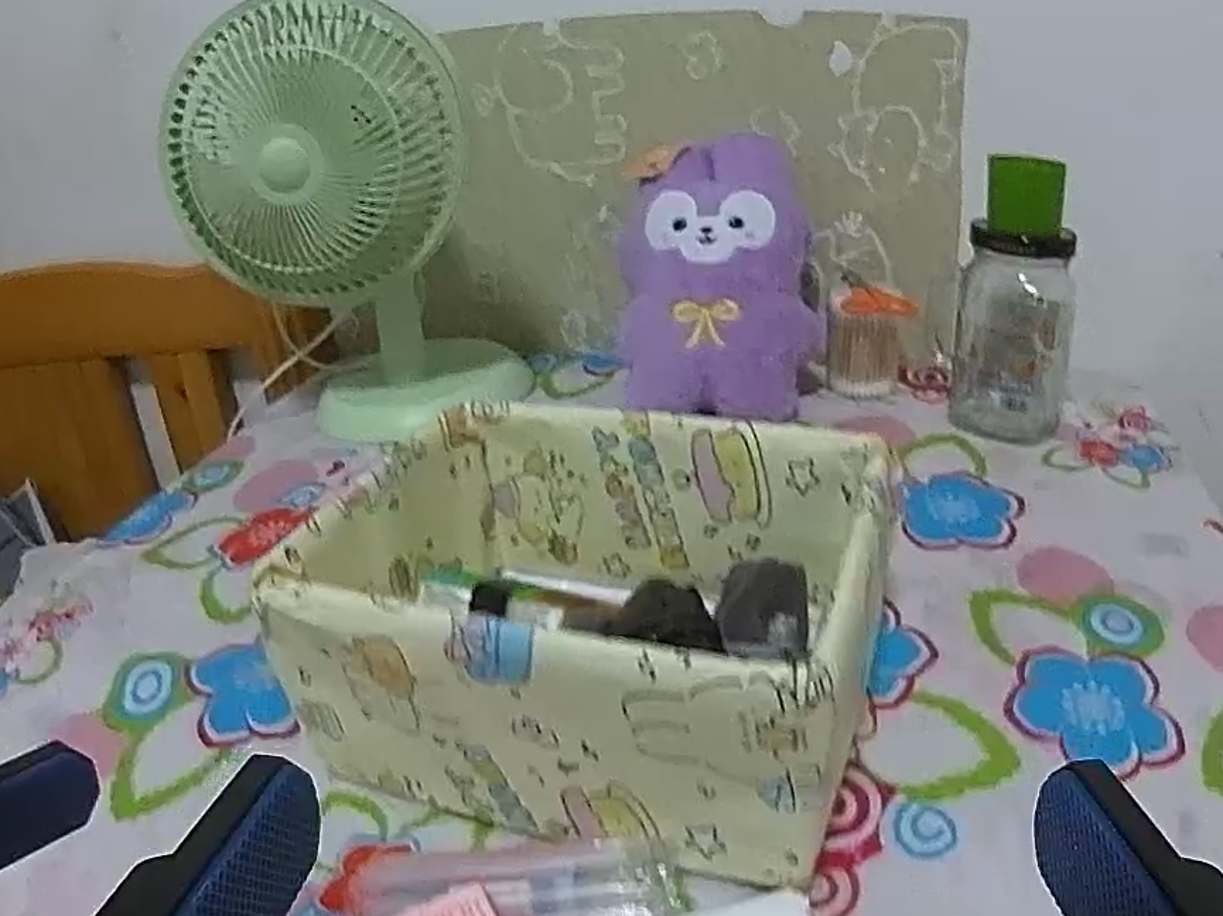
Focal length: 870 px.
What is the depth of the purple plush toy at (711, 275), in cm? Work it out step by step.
True span: about 12.4 cm
Edge pixels: (622, 275), (800, 275)
Span in pixels = 800 - 622 = 178 px
Depth = focal length * true span / span in pixels = 870 * 12.4 / 178 = 60.6 cm
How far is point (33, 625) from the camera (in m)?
0.402
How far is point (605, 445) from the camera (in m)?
0.371
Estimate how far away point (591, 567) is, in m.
0.400
